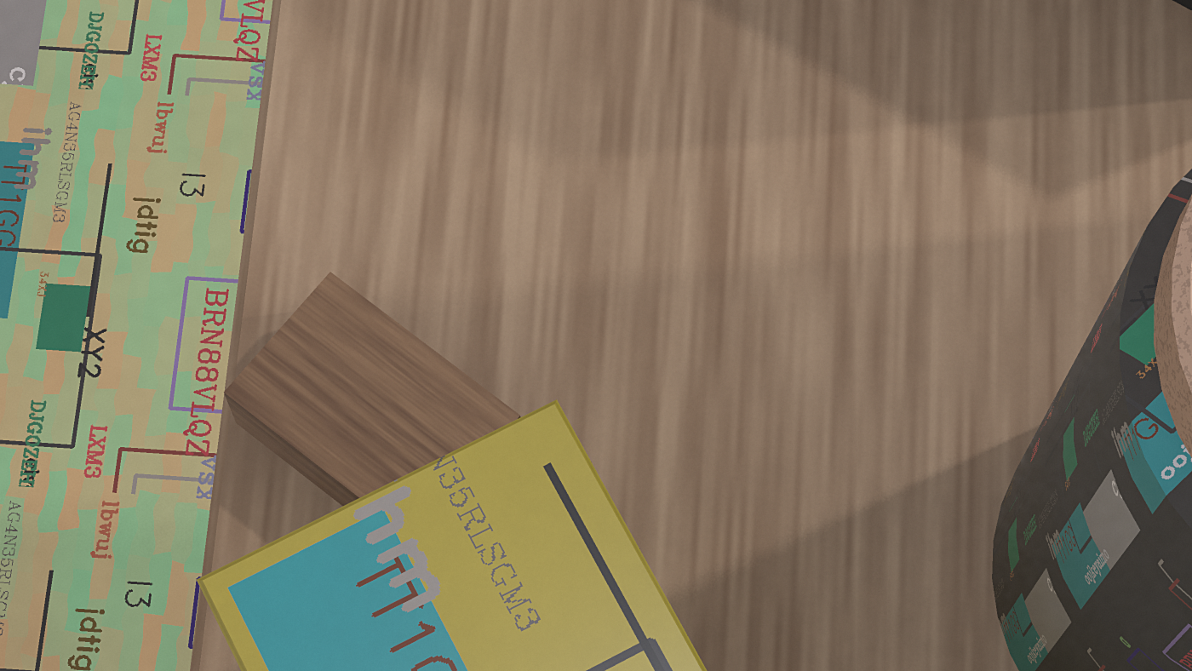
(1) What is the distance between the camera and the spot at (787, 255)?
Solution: 483 mm
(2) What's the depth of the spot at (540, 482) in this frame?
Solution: 393 mm
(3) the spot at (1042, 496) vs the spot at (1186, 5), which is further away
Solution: the spot at (1186, 5)
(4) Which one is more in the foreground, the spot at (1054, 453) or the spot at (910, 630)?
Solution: the spot at (1054, 453)
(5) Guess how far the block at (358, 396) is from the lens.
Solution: 454 mm
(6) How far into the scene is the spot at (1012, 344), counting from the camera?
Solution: 477 mm
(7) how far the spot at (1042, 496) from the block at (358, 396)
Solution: 123 mm
